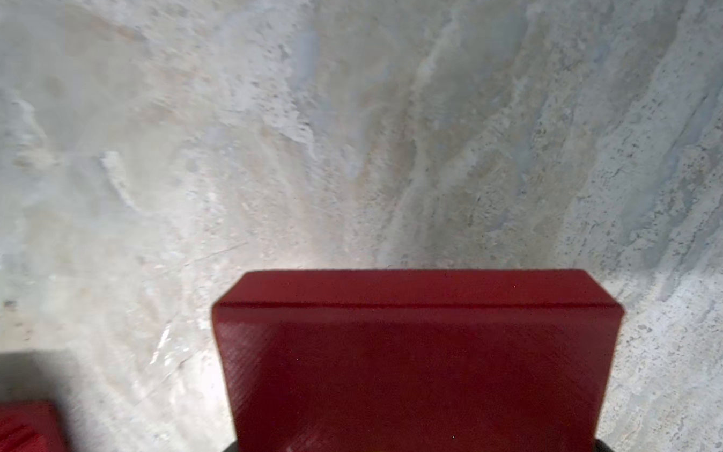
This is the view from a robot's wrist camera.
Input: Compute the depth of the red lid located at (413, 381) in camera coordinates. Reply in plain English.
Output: From the viewpoint of this photo, the red lid located at (413, 381) is 6.7 cm away.
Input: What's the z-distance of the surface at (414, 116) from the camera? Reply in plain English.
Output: The camera is separated from the surface at (414, 116) by 13.6 cm.
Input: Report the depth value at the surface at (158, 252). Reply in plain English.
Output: The depth of the surface at (158, 252) is 16.5 cm.
